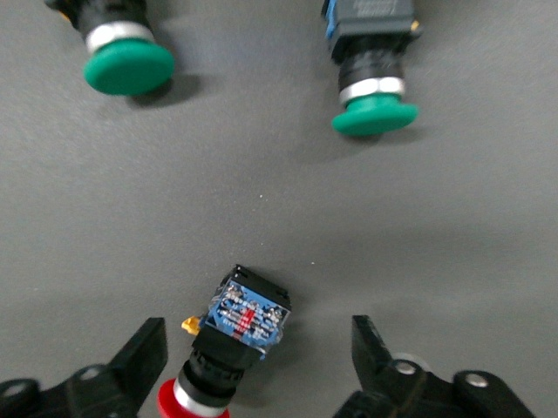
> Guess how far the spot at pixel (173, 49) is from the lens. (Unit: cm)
Along the camera's viewing axis, the spot at pixel (173, 49) is 17.2 centimeters out.
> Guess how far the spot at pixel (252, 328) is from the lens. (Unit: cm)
Along the camera's viewing axis, the spot at pixel (252, 328) is 15.9 centimeters out.
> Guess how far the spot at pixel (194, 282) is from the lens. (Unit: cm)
Along the camera's viewing axis, the spot at pixel (194, 282) is 18.5 centimeters out.
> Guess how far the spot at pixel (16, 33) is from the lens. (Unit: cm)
Along the camera's viewing axis, the spot at pixel (16, 33) is 16.9 centimeters out.
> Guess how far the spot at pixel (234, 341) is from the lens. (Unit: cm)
Along the camera's viewing axis, the spot at pixel (234, 341) is 15.6 centimeters out.
